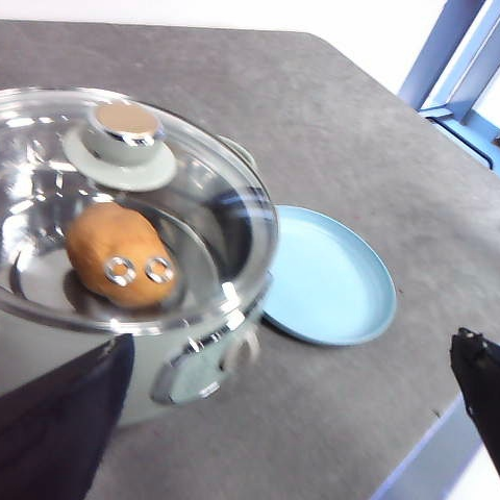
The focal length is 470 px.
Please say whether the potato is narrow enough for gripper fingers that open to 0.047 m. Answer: No
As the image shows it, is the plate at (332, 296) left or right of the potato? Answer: right
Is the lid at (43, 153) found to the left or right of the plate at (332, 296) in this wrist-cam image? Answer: left
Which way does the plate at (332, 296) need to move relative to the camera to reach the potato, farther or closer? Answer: closer
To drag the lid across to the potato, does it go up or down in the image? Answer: down
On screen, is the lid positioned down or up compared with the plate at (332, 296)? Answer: up
